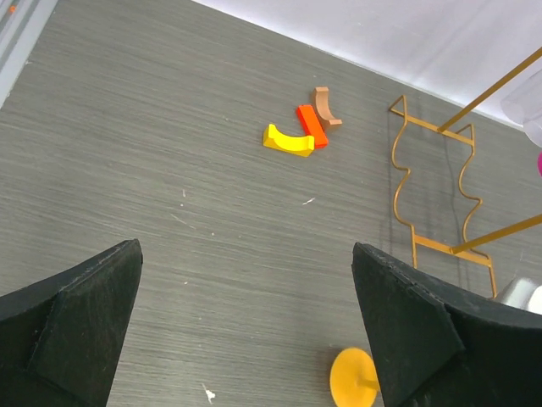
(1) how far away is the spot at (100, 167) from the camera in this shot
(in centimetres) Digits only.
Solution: 45
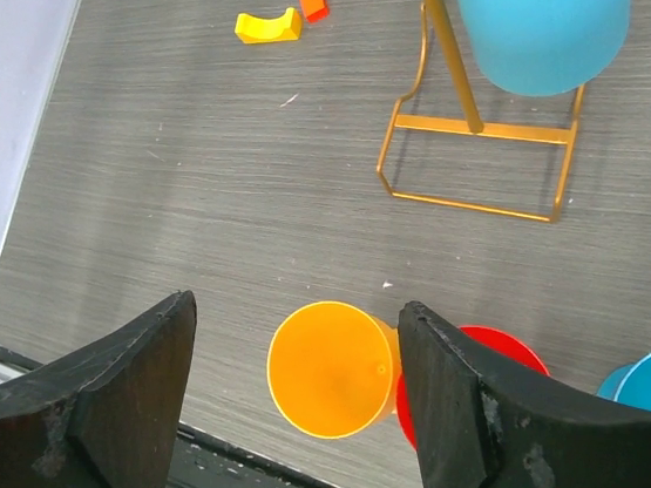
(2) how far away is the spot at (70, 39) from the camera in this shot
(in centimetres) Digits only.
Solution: 77
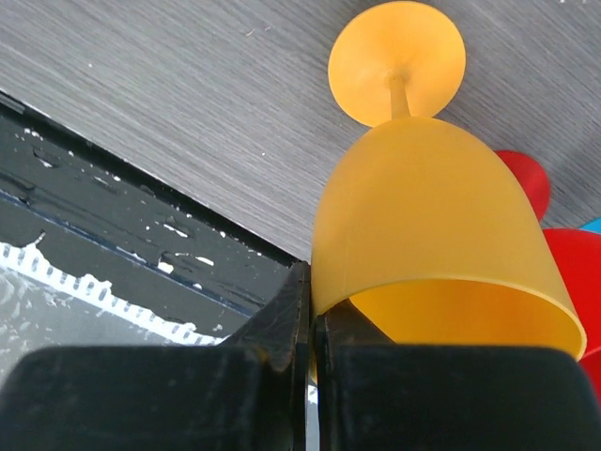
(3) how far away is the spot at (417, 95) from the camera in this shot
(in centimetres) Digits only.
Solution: 22
